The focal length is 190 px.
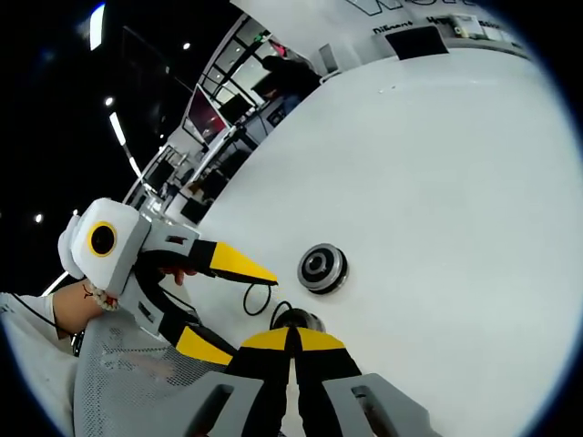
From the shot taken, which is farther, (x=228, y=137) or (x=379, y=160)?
(x=228, y=137)

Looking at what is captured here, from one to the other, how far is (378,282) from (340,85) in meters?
0.777

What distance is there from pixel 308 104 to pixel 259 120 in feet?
4.838

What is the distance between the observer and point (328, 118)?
1.300 feet

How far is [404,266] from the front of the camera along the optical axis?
0.414ft

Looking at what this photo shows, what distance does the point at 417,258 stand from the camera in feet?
0.400

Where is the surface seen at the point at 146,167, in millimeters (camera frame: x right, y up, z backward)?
(-4226, 1850, -4116)

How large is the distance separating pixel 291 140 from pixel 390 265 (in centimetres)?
41.8

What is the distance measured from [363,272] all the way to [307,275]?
0.047 meters

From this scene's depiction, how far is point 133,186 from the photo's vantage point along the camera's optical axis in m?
3.946

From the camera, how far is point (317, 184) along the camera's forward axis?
259 millimetres

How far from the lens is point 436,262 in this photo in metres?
0.110

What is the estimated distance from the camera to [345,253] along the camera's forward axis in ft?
0.551

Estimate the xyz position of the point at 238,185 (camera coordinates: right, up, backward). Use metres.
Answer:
(-0.150, 0.128, -0.499)

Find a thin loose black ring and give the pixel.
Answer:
(258, 296)

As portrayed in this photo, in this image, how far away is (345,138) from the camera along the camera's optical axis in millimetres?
289

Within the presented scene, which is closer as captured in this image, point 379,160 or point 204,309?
point 379,160

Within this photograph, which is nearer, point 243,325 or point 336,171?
point 243,325
